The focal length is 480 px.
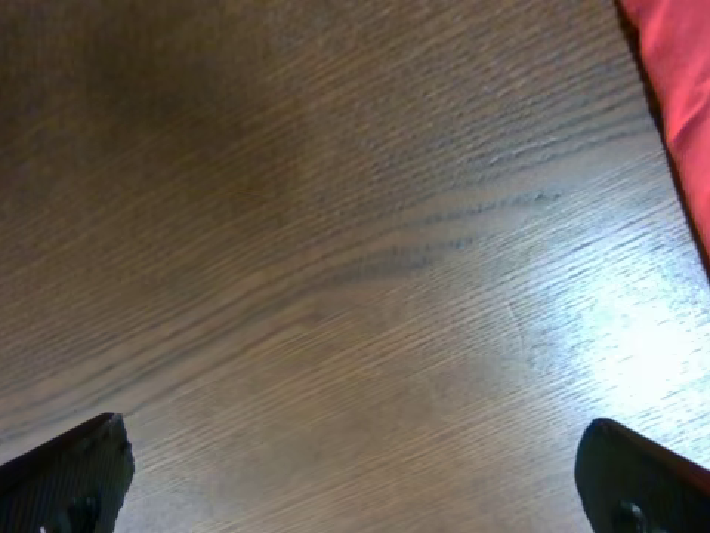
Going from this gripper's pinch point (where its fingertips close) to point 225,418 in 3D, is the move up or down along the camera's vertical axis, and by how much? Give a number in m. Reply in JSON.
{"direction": "down", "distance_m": 0.028}

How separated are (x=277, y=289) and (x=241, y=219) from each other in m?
0.029

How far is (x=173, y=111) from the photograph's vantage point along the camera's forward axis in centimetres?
15.8

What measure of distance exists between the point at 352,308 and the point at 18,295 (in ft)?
0.411

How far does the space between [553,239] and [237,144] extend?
0.118 meters

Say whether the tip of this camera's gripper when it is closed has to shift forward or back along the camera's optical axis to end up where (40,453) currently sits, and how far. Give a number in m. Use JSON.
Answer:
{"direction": "back", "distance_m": 0.022}

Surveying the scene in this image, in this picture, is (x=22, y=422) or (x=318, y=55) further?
(x=22, y=422)

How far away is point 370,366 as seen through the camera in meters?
0.191

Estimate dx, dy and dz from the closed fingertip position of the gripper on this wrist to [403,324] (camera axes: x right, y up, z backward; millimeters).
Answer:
(19, 12, -91)

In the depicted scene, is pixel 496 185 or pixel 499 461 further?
pixel 499 461

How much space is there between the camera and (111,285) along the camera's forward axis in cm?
17.7

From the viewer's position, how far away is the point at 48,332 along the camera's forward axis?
183mm

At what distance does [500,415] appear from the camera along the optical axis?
200 mm

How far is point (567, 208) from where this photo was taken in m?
0.172

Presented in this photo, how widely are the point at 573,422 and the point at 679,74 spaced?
13.8cm

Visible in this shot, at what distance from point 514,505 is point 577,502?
29 mm

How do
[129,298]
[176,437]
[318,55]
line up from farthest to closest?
1. [176,437]
2. [129,298]
3. [318,55]

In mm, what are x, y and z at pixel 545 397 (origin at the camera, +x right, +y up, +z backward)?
(78, -54, -198)

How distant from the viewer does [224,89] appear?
157 millimetres

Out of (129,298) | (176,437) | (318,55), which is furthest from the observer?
(176,437)

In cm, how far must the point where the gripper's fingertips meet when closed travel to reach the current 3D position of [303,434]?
11.3

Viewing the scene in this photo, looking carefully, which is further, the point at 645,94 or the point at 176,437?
the point at 176,437

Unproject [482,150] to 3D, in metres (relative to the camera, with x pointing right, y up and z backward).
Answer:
(0.044, 0.040, -0.165)

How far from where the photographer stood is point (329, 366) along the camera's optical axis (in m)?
0.191

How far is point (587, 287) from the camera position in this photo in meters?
0.183

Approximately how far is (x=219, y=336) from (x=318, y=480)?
0.258 ft

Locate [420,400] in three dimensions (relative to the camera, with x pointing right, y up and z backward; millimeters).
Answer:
(27, -55, -197)
